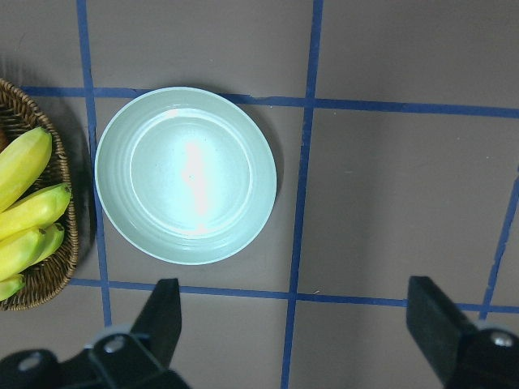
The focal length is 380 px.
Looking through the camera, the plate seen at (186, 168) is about 42 cm away.
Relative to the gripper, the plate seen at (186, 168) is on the left.
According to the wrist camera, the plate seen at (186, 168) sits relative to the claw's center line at 1 cm up.
